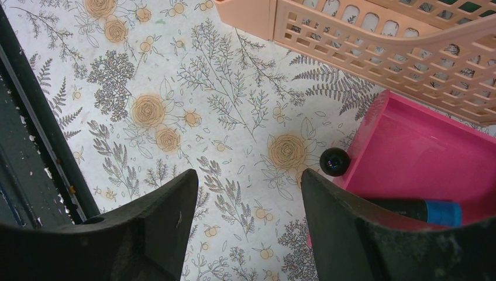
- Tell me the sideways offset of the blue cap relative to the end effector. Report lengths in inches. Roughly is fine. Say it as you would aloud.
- eight inches to the right
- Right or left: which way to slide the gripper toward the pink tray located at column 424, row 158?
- right
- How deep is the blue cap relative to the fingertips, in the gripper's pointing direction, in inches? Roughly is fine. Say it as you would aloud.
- one inch
